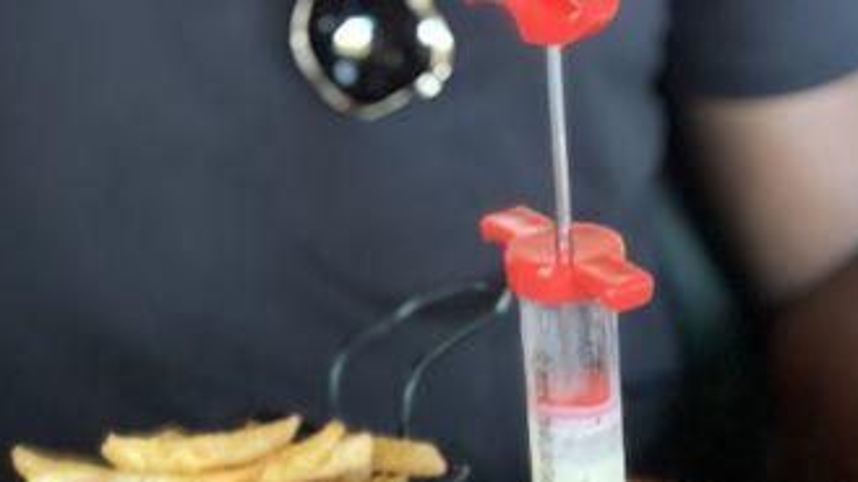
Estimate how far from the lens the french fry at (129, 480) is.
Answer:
Around 37.9 in.
